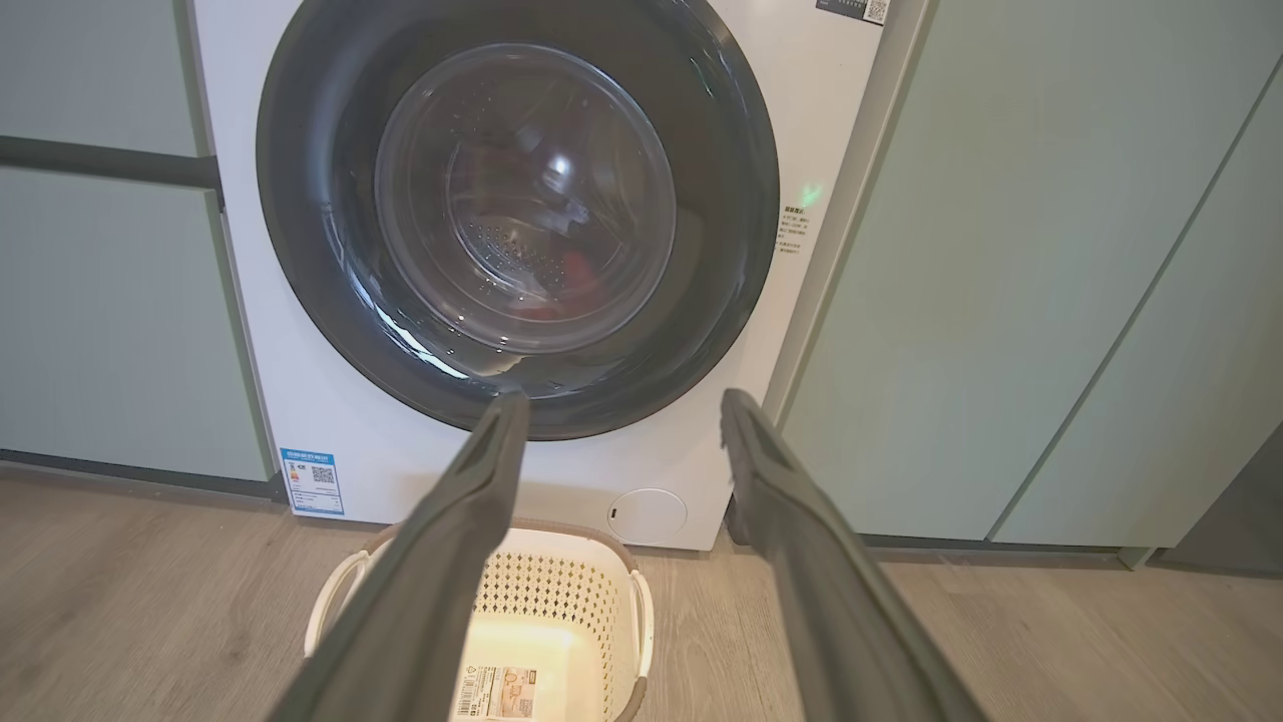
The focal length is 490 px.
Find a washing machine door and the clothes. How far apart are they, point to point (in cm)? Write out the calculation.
Washing machine door: at (516, 201), depth ≈ 50.9 cm
Clothes: at (577, 277), depth ≈ 54.0 cm
Offset across the image ≈ 9.5 cm
Depth offset = 54.0 - 50.9 = 3.1 cm
Total distance = √(offset across the image² + depth offset²) = √(9.5² + 3.1²) = 10.0 cm
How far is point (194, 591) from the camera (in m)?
0.59
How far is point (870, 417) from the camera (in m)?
0.64
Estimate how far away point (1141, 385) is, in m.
0.65
